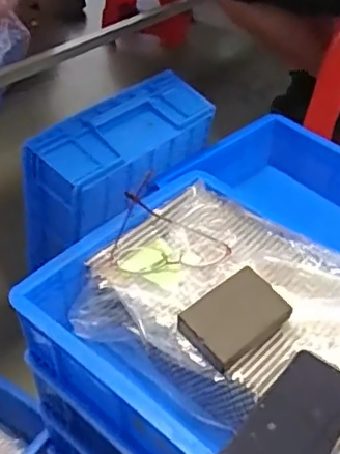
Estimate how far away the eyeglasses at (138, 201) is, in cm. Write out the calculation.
Endpoints: (125, 191), (209, 267)
Real span ≈ 13.4 cm
Apparent span = √((209 - 125)² + (267 - 191)²) = 113 px
Focal length ≈ 600 px
Depth = focal length × real span / apparent span = 600 × 13.4 / 113 = 71.2 cm
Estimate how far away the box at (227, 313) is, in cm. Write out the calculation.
Endpoints: (195, 348), (274, 289)
Real span ≈ 10.1 cm
Apparent span = √((274 - 195)² + (348 - 289)²) = 99 px
Depth = focal length × real span / apparent span = 600 × 10.1 / 99 = 61.2 cm
